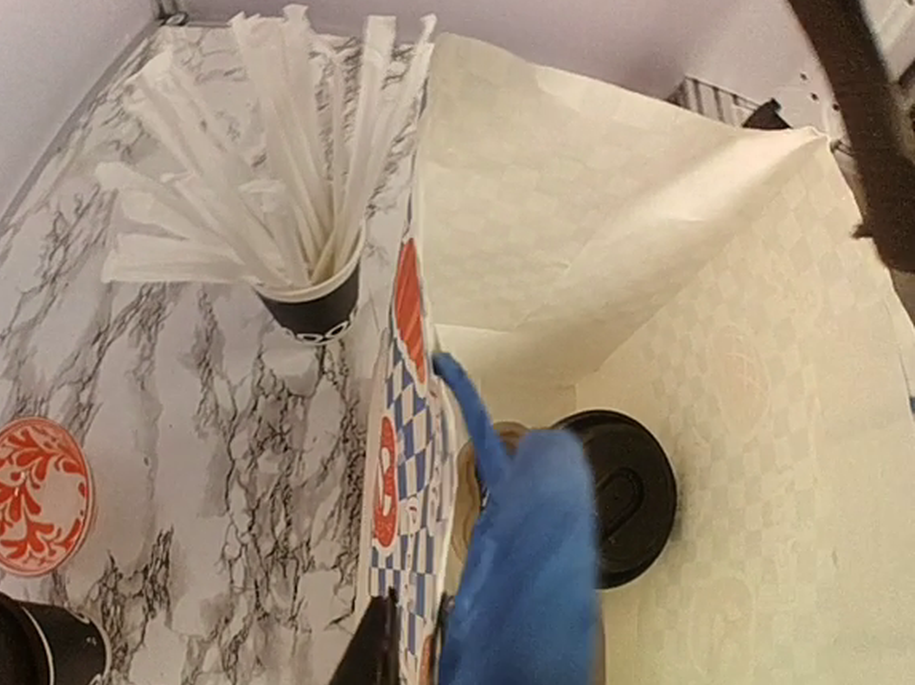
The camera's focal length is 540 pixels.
To be level with the black lid near <636, 487>, the gripper must still advance 5 inches.
The horizontal offset in the image from the tool tip to the black lid near <636, 487> is 4 inches right.
